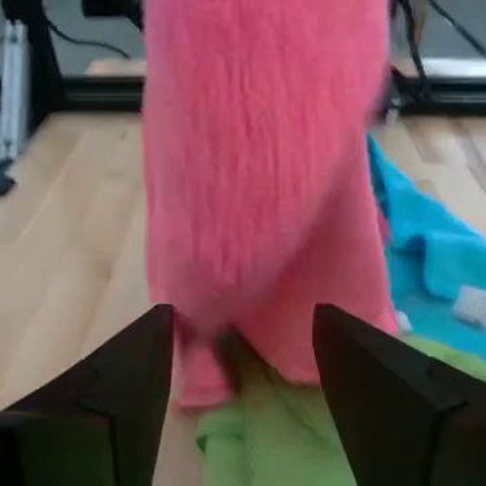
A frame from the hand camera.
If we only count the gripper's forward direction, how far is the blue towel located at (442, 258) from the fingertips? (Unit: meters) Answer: About 0.180 m along the axis.
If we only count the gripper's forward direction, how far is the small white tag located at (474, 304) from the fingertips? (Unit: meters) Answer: About 0.156 m along the axis.
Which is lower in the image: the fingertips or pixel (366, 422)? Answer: In the image, pixel (366, 422) appears lower than the fingertips.
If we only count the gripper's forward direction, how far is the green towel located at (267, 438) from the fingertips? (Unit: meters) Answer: About 0.064 m along the axis.
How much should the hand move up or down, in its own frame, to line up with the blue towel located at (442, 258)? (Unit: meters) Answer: The TCP, moving up or down in gripper coordinates to center on the blue towel located at (442, 258), needs to go 0.057 m down.
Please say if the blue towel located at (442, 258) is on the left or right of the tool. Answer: Right, that's it.
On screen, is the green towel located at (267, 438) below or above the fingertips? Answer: The green towel located at (267, 438) appears below the fingertips in the image.
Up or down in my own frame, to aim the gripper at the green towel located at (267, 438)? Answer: In the gripper's frame, the vertical direction toward the green towel located at (267, 438) is down.
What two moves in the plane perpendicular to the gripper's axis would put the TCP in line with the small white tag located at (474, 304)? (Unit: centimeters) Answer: It's 16.2 cm right and 7.9 cm down in the gripper's frame.
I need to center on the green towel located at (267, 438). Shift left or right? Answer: Looks like right.
